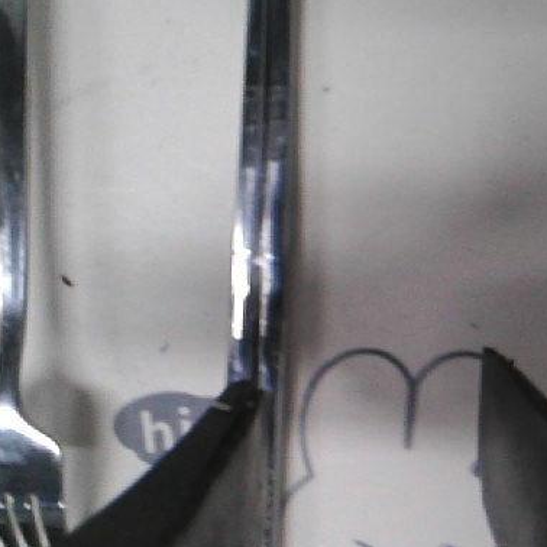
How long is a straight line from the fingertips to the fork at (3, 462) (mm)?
84 millimeters
